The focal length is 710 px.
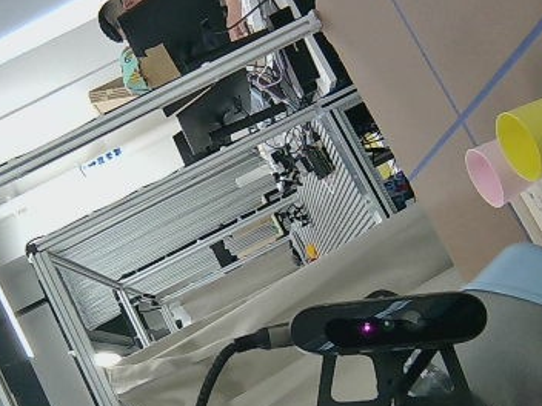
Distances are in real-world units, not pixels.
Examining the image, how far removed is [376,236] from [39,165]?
2.991 feet

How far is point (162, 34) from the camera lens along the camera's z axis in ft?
7.496

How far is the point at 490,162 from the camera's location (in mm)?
811

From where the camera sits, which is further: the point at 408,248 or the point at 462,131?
the point at 408,248

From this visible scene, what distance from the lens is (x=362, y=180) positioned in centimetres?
206.5

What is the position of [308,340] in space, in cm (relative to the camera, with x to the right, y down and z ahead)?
(1.9, 6.9, 35.3)

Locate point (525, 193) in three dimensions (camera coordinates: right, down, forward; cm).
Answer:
(34.0, -1.2, 96.8)

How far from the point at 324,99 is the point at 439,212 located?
2.775 ft

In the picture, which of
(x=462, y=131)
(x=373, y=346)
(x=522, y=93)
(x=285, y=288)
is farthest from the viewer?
(x=285, y=288)

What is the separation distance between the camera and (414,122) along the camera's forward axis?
124.8 centimetres

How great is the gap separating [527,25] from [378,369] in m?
0.546

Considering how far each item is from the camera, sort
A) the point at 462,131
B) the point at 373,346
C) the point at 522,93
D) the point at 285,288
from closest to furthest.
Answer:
1. the point at 373,346
2. the point at 522,93
3. the point at 462,131
4. the point at 285,288

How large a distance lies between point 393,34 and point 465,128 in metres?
0.207

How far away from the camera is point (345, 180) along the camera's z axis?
215.6 centimetres

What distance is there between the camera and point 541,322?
1.518ft

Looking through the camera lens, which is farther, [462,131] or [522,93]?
[462,131]

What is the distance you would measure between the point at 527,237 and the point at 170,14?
1.537 metres

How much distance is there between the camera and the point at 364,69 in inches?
54.56

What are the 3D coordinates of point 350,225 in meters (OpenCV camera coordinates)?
(0.270, 0.077, 2.438)

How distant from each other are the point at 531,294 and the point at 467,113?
0.591 metres

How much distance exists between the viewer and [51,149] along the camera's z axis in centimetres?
145.1

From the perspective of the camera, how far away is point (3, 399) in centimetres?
134.3
